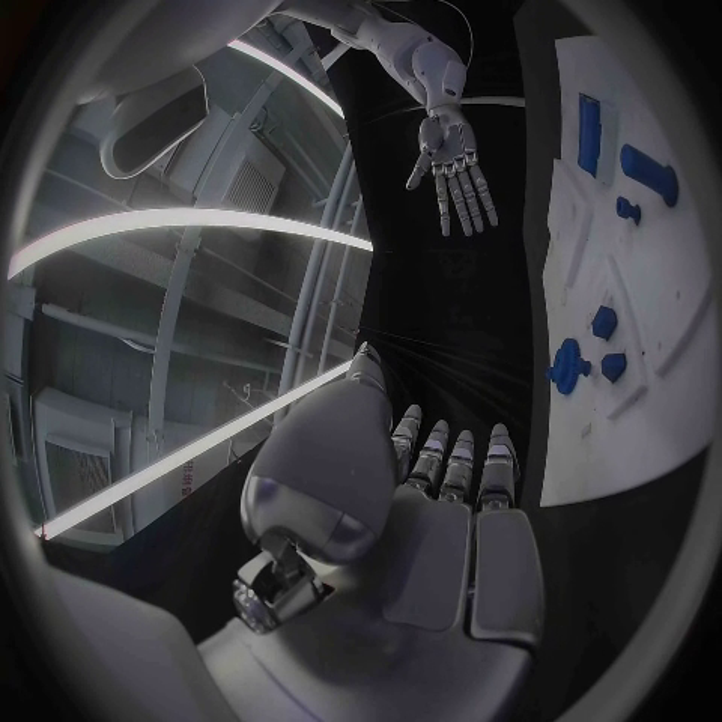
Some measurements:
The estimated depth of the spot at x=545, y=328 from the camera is 11.2 inches.
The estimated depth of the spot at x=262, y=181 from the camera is 81.3 inches.
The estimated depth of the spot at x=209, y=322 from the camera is 75.8 inches.
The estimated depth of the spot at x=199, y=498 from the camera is 26.6 inches.
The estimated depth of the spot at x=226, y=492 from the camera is 29.6 inches.
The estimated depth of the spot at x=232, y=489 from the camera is 30.5 inches.
